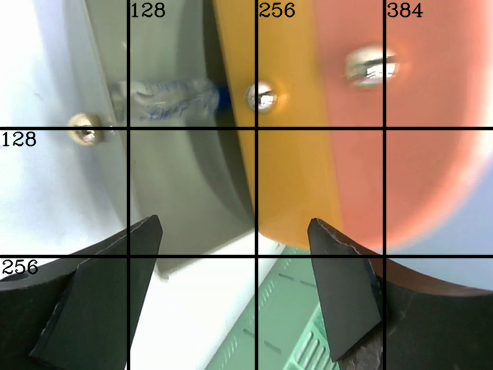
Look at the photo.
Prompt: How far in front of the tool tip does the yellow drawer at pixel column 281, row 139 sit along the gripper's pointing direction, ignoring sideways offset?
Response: 3.5 inches

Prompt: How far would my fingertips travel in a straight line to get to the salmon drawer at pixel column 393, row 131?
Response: 4.0 inches

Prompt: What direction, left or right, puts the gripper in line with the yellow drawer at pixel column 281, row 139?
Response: Right

